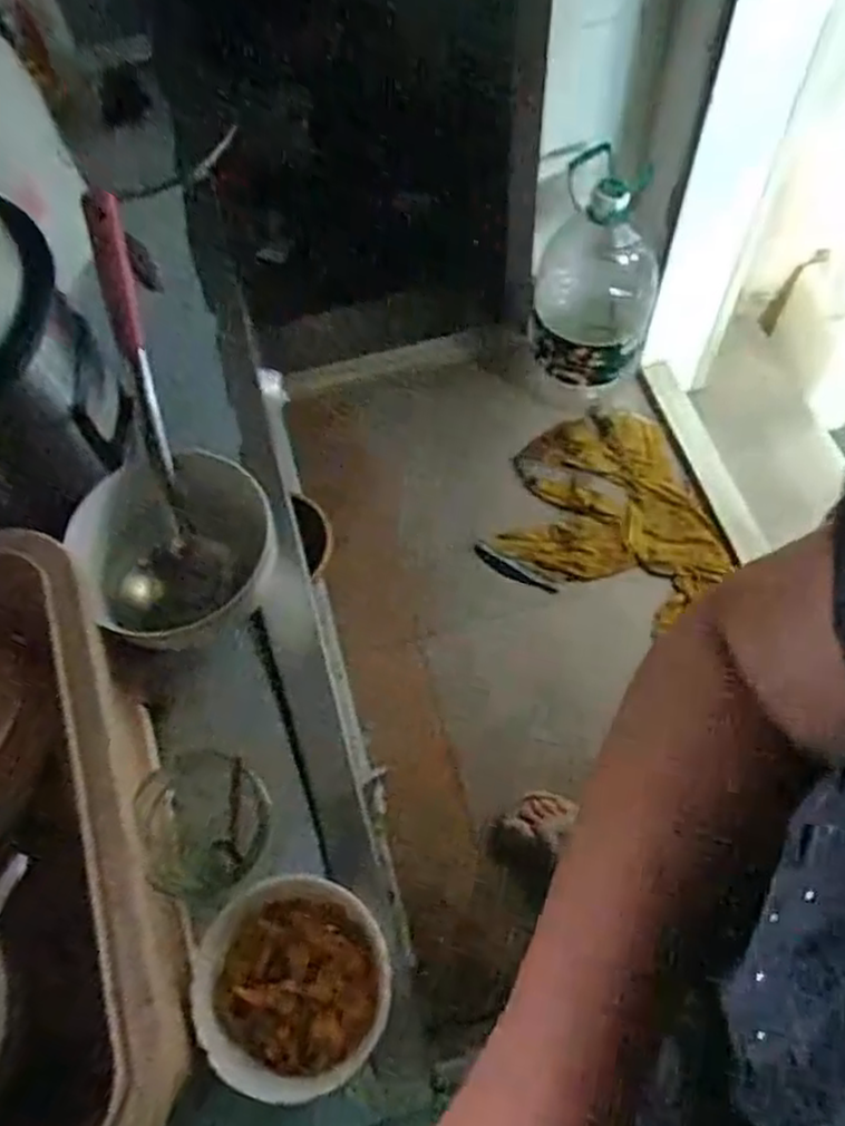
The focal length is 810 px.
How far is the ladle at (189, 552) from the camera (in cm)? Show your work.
Endpoints: (110, 192), (152, 609)
True size ~ 31.4 cm
Size in pixels = sqrt((152 - 110)**2 + (609 - 192)**2) = 419 px
Distance = focal length * true size / size in pixels = 810 * 31.4 / 419 = 60.7 cm
